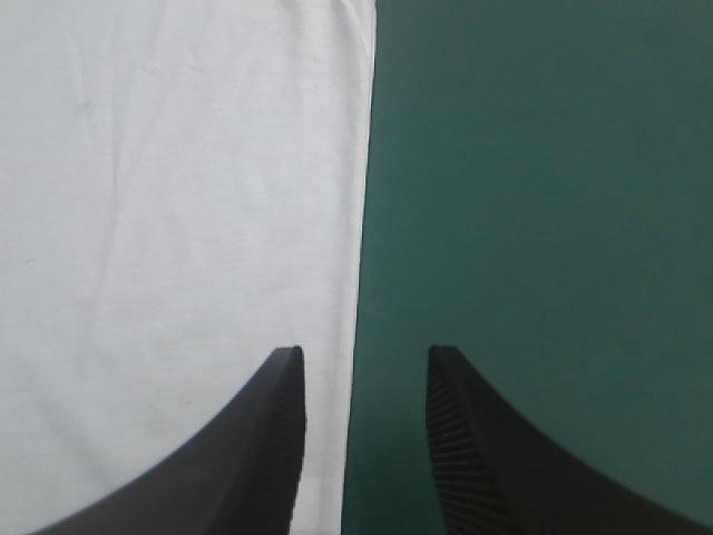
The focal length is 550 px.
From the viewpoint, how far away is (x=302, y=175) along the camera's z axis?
0.281m

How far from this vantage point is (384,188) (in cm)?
29.2

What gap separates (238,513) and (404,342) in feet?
0.662

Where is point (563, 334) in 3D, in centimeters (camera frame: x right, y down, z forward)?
(9.8, 4.4, 26.1)

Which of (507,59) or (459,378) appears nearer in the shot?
(459,378)

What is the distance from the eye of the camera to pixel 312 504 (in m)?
0.236

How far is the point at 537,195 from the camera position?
0.288 meters

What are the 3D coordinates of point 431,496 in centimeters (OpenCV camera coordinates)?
(3.3, 10.9, 23.7)

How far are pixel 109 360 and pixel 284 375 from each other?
0.190m

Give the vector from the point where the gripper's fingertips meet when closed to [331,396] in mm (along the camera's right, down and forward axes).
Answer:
(-12, 38, 128)

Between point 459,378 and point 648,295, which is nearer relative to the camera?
point 459,378

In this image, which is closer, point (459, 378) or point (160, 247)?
point (459, 378)

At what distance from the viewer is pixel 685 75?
1.021 feet

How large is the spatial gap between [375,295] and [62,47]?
0.242 m

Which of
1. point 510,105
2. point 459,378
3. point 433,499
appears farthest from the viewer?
point 510,105

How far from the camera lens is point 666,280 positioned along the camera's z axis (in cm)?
26.8

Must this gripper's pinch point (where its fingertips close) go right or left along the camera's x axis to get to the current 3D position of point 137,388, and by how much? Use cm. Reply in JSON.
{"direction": "left", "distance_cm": 10.1}

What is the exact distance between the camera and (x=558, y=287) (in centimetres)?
26.9

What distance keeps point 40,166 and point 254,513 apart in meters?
0.290

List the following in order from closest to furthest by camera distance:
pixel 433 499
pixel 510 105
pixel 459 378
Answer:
pixel 459 378 → pixel 433 499 → pixel 510 105

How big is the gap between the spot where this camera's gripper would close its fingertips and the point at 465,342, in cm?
14.9

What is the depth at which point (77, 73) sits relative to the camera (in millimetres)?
325

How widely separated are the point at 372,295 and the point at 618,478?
0.132 meters

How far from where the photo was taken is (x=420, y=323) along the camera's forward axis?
266 millimetres

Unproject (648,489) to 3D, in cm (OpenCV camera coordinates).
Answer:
(12.4, 10.5, 23.5)

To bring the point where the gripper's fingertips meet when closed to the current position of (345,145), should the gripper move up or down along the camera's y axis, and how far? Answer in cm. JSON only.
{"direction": "up", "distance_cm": 8.3}

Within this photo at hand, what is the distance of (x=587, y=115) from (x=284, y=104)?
0.546 ft
